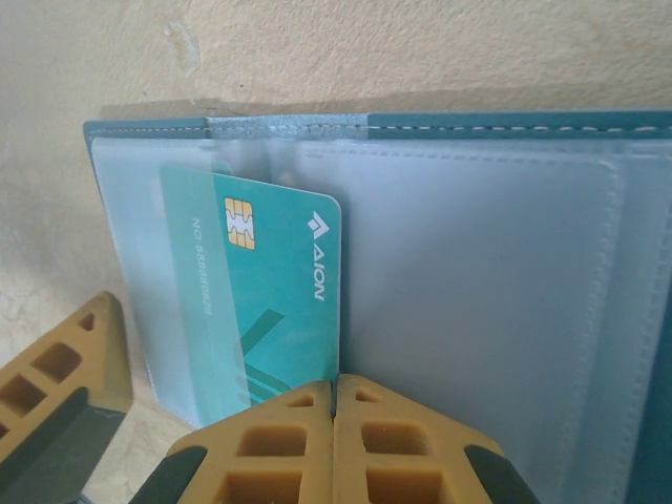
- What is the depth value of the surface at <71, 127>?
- 14.6 cm.
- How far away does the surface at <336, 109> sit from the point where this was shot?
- 8.3 cm.
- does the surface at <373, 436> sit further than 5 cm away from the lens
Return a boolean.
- True
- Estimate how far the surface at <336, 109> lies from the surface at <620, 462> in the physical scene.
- 8.1 cm.
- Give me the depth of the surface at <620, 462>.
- 6.9 cm.
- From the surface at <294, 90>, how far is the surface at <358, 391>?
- 6.4 cm.
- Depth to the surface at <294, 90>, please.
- 8.8 cm.
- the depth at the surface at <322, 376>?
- 9.9 cm.
